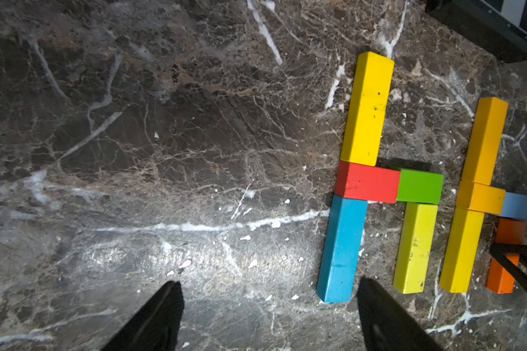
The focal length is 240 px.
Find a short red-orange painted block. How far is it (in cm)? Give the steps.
Position in the image: (363, 182)
Opposite edges: (364, 200), (370, 166)
Apparent size = sqrt((370 - 364)**2 + (200 - 166)**2) = 35 px
Physical size ~ 2.9 cm
Depth = focal length * physical size / apparent size = 240 * 2.9 / 35 = 19.9 cm
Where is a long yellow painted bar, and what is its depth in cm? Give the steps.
Position in the image: (467, 223)
Opposite edges: (452, 292), (470, 210)
Apparent size = sqrt((470 - 452)**2 + (292 - 210)**2) = 84 px
Physical size ~ 9.1 cm
Depth = focal length * physical size / apparent size = 240 * 9.1 / 84 = 26.0 cm
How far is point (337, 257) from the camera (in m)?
0.210
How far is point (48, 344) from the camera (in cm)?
15.7
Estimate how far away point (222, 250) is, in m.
0.191
